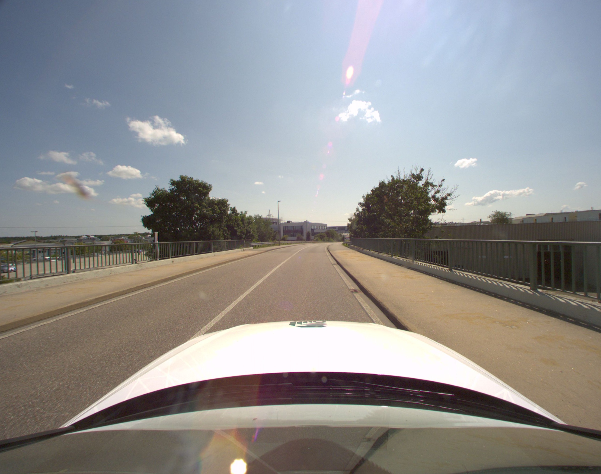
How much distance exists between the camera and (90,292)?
226 inches

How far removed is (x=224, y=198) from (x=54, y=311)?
22.0m

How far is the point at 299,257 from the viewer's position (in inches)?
669

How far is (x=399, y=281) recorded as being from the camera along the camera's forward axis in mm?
6502

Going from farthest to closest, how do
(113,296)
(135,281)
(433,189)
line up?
(433,189)
(135,281)
(113,296)

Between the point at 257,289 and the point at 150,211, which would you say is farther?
the point at 150,211

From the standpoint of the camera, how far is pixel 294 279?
26.5 ft

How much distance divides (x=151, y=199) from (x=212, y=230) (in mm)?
6816

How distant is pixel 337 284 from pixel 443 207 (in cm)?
1576

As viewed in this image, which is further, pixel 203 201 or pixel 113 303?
pixel 203 201

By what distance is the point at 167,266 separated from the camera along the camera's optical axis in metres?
11.0

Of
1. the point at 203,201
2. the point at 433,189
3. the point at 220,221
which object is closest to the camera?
the point at 433,189

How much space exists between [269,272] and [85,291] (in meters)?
5.70

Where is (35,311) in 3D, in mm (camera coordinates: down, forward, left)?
(1422, 4252, 5096)

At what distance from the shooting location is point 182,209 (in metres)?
23.2

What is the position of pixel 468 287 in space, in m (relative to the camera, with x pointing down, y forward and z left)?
(1.24, 5.42, -3.94)

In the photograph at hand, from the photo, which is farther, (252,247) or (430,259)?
(252,247)

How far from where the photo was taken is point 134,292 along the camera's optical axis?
625 centimetres

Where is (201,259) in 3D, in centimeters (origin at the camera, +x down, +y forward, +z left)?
(151, 1440, 662)

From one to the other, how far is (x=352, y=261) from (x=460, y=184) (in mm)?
12324

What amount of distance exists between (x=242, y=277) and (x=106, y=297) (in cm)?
386

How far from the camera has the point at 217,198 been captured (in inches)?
1048

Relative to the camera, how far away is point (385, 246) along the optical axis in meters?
12.7
